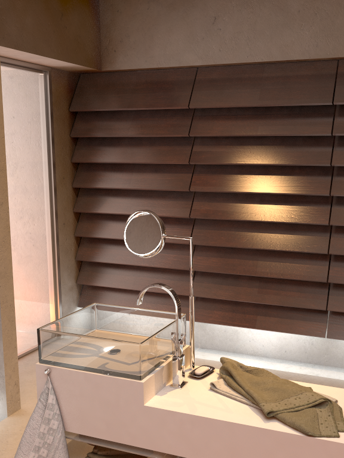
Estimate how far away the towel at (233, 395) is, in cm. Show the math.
Edge pixels: (210, 383), (337, 402)
True span ≈ 42.8 cm
Apparent span = √((337 - 210)² + (402 - 383)²) = 128 px
Focal length ≈ 530 px
Distance = focal length · true span / apparent span = 530 · 42.8 / 128 = 177.2 cm
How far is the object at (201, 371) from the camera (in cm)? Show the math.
Edge pixels: (188, 376), (213, 367)
True span ≈ 9.9 cm
Apparent span = √((213 - 188)² + (376 - 367)²) = 27 px
Distance = focal length · true span / apparent span = 530 · 9.9 / 27 = 194.3 cm
